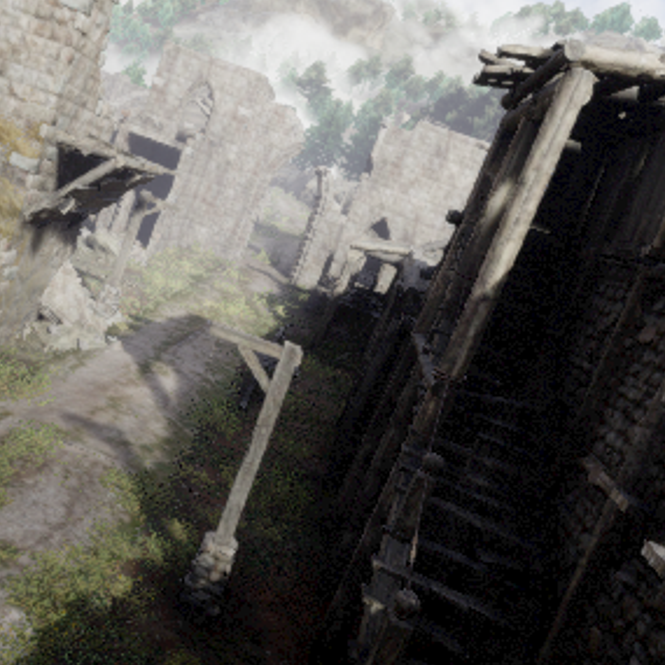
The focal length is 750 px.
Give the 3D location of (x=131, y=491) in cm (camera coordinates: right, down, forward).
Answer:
(-429, 328, 1572)

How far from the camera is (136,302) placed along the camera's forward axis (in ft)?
95.1

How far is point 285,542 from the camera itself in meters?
16.5

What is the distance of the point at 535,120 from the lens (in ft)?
43.3

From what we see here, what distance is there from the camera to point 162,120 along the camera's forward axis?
4117cm

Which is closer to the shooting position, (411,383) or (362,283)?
(411,383)

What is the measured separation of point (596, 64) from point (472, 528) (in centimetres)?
853

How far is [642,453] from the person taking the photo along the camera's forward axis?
930cm

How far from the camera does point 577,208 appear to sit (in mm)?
15994

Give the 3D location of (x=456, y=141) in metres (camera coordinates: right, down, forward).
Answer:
(6.68, -10.76, 41.42)

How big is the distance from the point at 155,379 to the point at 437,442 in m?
12.2

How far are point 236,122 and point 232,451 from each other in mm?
26217

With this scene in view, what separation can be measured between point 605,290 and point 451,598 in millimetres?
5904

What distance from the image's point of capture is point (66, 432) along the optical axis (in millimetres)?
16847

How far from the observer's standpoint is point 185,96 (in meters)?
40.9

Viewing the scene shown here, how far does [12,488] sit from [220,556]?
4.41 meters

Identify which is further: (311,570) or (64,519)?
(311,570)

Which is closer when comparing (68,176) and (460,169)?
(68,176)

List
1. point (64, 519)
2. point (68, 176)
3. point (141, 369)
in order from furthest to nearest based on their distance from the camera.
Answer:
1. point (141, 369)
2. point (68, 176)
3. point (64, 519)

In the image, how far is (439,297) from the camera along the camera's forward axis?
53.4 feet

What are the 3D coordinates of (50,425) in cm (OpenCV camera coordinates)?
(-654, 209, 1686)

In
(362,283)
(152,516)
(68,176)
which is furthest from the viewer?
(362,283)

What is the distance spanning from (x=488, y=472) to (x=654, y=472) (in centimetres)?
665
